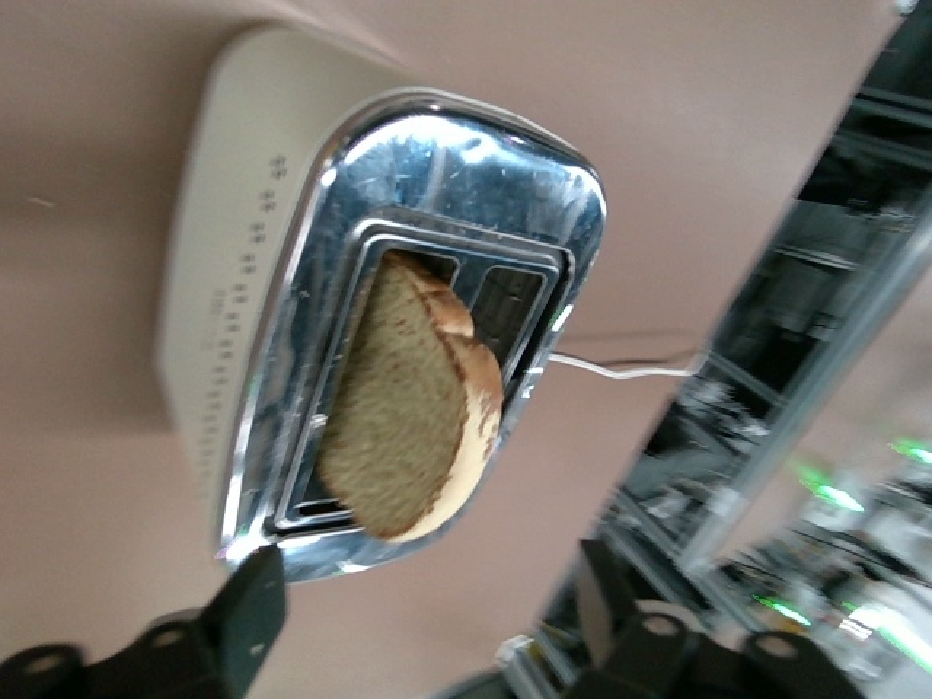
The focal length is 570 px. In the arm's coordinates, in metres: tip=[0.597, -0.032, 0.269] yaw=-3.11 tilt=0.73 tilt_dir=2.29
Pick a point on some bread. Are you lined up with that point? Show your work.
Bread: pixel (411, 401)
Spot straight below the gripper: (328, 385)
Offset right in the picture ≈ 0.023 m
Offset up in the picture ≈ 0.003 m
Picture right, in the arm's axes = (cos(yaw), sin(yaw)) = (cos(-3.11), sin(-3.11)) = (-1.000, -0.032)
Picture up, in the arm's axes = (-sin(yaw), cos(yaw)) = (0.032, -1.000)
Move = offset right * picture right + offset up * picture up = 0.023 * (-1.000, -0.032) + 0.003 * (0.032, -1.000) = (-0.023, -0.004) m
Target = tip + move = (0.597, -0.032) + (-0.023, -0.004) = (0.574, -0.036) m
Length of the move = sqrt((-0.023)^2 + (-0.004)^2) = 0.023 m
Lined up (within 0.02 m)? 0.023 >= 0.02, so no
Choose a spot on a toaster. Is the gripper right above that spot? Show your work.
Toaster: pixel (262, 291)
Spot straight below the gripper: (328, 385)
Offset right in the picture ≈ -0.014 m
Offset up in the picture ≈ 0.041 m
Picture right, in the arm's axes = (cos(yaw), sin(yaw)) = (cos(-3.11), sin(-3.11)) = (-1.000, -0.032)
Picture up, in the arm's axes = (-sin(yaw), cos(yaw)) = (0.032, -1.000)
Move = offset right * picture right + offset up * picture up = -0.014 * (-1.000, -0.032) + 0.041 * (0.032, -1.000) = (0.015, -0.041) m
Target = tip + move = (0.597, -0.032) + (0.015, -0.041) = (0.612, -0.073) m
Length of the move = sqrt(0.015^2 + (-0.041)^2) = 0.044 m
Lined up (within 0.02 m)? 0.044 >= 0.02, so no
